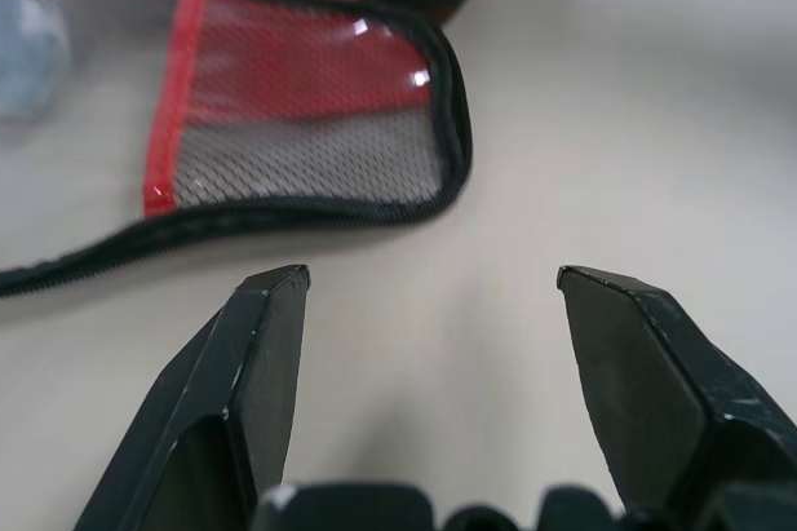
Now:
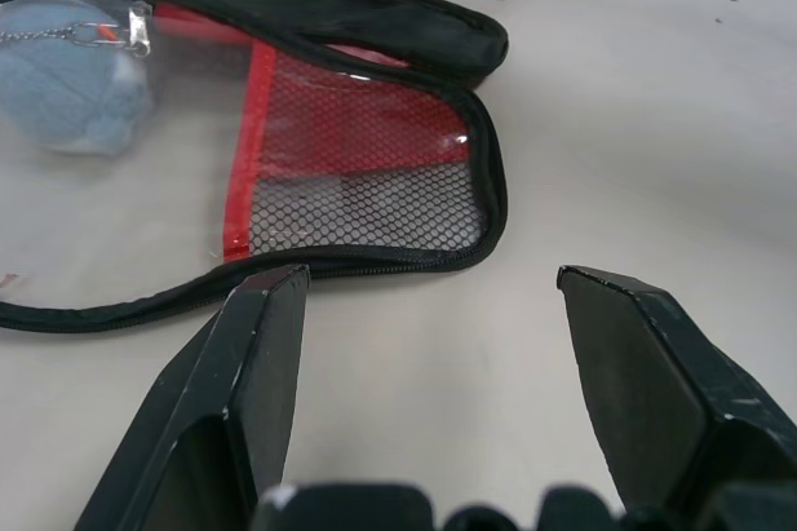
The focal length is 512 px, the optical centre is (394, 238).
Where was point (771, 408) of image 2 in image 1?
on the gripper
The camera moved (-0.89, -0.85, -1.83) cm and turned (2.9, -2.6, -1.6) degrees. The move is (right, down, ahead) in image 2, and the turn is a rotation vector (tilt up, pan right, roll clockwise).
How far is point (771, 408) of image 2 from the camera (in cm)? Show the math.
Same point in image 1: it moves with the camera, so can't triangulate
Depth ≈ 6.0 cm
